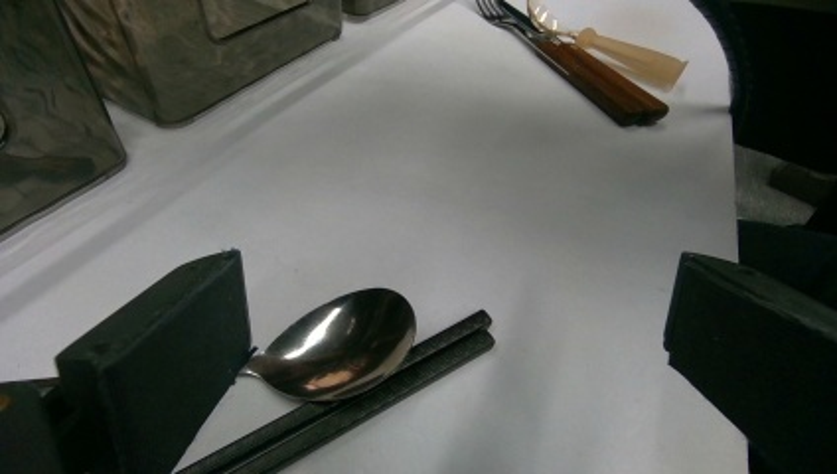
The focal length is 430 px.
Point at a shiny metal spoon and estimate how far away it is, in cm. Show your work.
Pixel: (340, 342)
Opposite edges: (270, 384), (413, 313)
Size in pixels = √((413 - 270)² + (384 - 313)²) = 160 px
Actual size ≈ 5.0 cm
Depth = focal length × actual size / size in pixels = 430 × 5.0 / 160 = 13.4 cm
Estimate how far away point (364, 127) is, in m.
0.235
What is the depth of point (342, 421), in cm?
12.9
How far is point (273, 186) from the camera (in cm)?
19.5
